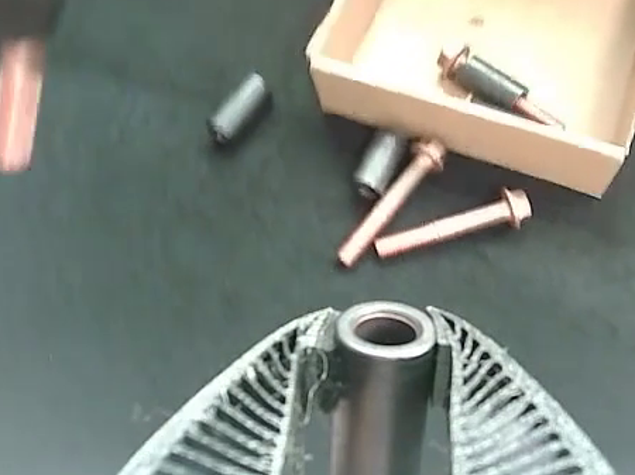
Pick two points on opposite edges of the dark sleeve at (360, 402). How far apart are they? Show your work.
Actual size: about 2.0 cm
Edge pixels: (324, 396), (426, 414)
Size in the image = sqrt((426 - 324)^2 + (414 - 396)^2) = 104 px
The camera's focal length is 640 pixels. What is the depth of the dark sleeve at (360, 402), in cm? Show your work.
Distance = focal length * actual size / size in the image = 640 * 2.0 / 104 = 12.3 cm
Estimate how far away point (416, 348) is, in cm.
11.6
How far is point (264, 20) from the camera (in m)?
0.401
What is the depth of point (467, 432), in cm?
9.7
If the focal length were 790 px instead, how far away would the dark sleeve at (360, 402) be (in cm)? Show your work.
Distance = focal length * actual size / size in the image = 790 * 2.0 / 104 = 15.2 cm
